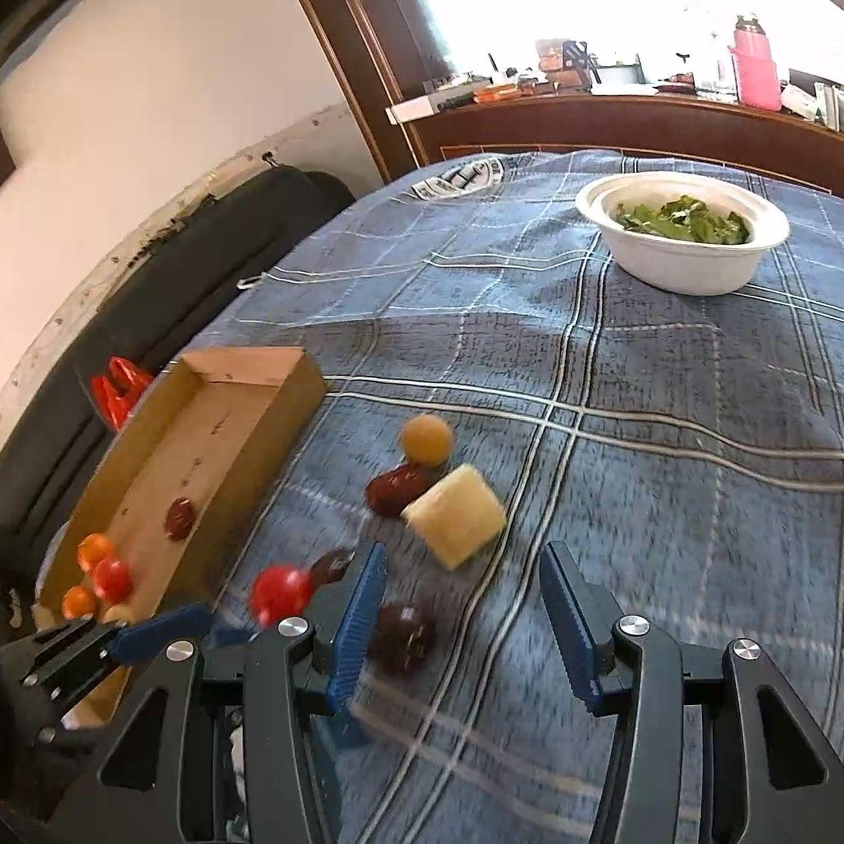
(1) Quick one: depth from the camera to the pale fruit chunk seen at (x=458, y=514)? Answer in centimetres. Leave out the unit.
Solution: 15
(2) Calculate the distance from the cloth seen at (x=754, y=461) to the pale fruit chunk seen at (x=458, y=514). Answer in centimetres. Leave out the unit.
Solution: 13
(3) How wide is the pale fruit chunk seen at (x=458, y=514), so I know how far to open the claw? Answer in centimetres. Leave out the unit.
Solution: 3
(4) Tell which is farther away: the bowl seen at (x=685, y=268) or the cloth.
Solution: bowl
